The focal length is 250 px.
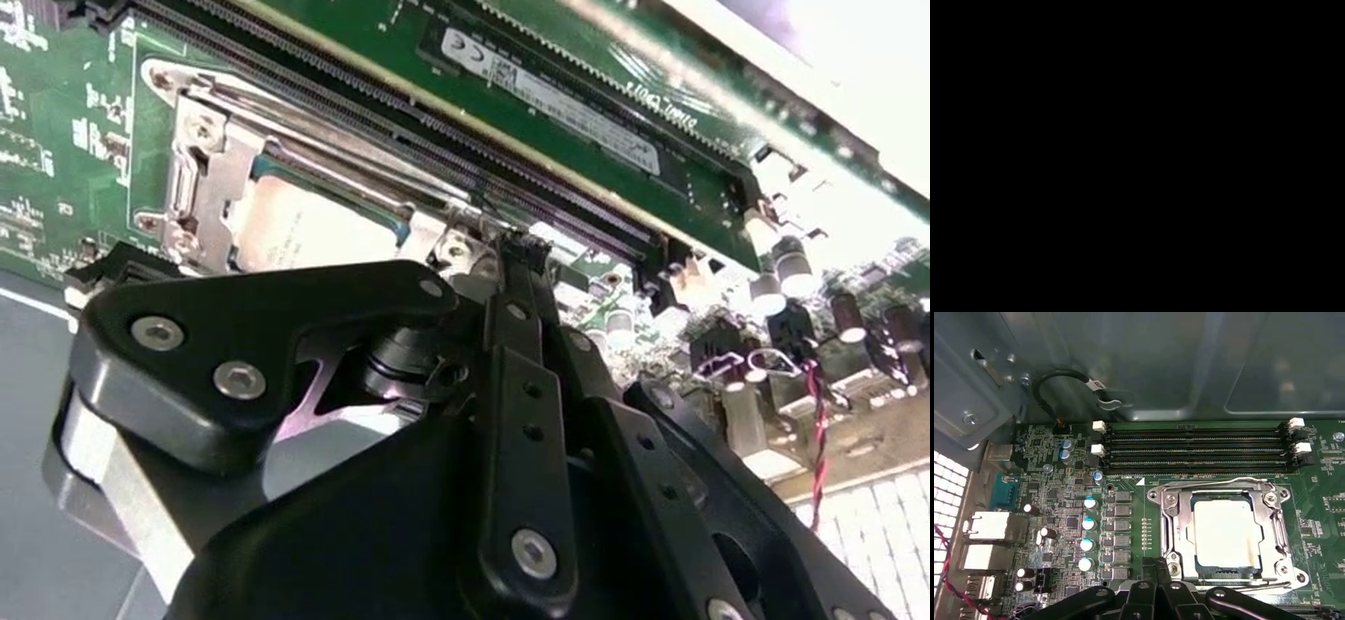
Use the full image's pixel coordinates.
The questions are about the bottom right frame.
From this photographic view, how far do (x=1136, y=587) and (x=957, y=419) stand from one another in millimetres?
125

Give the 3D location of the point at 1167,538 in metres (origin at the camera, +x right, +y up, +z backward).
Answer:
(0.019, -0.047, -0.171)

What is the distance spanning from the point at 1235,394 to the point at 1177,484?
0.077m

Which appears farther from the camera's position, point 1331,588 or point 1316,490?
point 1316,490

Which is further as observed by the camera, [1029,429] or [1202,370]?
[1029,429]

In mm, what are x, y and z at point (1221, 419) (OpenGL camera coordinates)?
(67, 41, -208)

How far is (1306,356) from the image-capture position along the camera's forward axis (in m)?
0.148

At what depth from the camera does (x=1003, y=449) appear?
0.178 m

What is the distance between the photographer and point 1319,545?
169 mm

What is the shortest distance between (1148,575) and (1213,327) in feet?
0.435

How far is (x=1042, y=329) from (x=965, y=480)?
4.00 inches

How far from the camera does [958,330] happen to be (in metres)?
0.115

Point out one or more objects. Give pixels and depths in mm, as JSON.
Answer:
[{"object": "locking lever", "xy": [1222, 482], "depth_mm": 183}, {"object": "cpu", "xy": [1222, 533], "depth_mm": 167}]

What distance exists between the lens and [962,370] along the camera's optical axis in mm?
121

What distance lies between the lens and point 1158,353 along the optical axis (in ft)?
0.490

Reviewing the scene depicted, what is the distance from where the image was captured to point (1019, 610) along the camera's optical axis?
14.9 centimetres

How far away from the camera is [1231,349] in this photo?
144 mm
